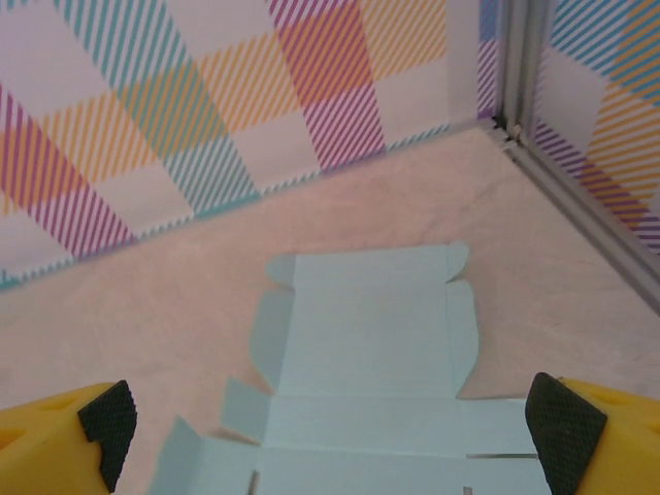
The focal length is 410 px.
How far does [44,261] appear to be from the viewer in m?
0.532

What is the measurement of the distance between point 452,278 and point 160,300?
0.301 m

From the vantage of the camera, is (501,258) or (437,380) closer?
(437,380)

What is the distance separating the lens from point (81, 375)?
39.4 centimetres

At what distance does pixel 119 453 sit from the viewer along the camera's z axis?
0.087m

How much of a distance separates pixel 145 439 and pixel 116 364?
0.303 feet

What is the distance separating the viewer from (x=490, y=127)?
50.4 centimetres

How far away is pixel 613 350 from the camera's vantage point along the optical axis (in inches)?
11.47

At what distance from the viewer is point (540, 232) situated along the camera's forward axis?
1.219 feet

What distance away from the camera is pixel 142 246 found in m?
0.500

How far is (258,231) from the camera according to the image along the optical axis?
0.467 m

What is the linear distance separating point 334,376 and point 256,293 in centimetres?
12.5

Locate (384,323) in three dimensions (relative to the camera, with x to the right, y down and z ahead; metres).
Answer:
(0.051, 0.064, 0.351)

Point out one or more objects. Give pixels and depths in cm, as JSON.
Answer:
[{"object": "metal frame post", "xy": [521, 62], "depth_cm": 45.6}, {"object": "paper box", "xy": [366, 340], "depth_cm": 34.4}]

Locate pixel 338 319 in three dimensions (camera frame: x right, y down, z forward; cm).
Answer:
(1.2, 6.3, 36.5)

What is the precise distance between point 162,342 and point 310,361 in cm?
15.7

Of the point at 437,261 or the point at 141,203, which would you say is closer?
the point at 437,261
